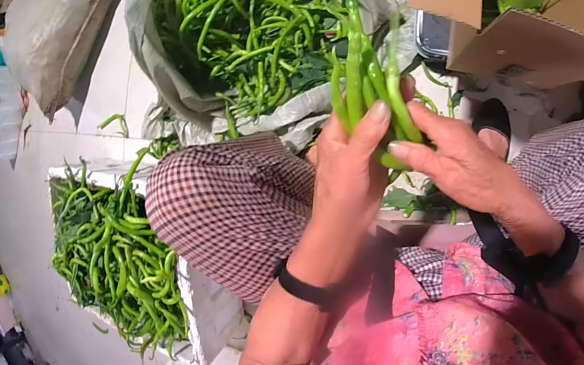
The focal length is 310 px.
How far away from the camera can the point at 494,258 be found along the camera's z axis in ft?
0.890

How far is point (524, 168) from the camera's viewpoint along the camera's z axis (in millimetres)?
378

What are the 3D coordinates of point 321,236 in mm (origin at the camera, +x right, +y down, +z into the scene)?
(26, 49, 275)

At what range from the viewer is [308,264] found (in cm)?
28.7

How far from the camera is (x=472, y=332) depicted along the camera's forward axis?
218 millimetres

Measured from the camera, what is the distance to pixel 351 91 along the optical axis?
24.7cm

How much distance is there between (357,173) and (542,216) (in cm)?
16.9

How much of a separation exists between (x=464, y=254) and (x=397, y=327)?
0.555 feet

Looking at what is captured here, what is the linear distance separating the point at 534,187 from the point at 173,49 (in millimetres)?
761

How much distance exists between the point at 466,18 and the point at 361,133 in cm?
18.8

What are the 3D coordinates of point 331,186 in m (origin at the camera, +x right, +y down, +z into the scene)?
(0.033, 0.003, 0.259)

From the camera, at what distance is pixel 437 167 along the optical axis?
9.01 inches

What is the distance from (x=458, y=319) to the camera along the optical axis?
0.773ft

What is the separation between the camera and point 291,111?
2.055 feet

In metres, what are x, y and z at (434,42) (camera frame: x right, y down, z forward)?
(0.251, -0.265, 0.489)

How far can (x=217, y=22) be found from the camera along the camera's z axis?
2.004ft
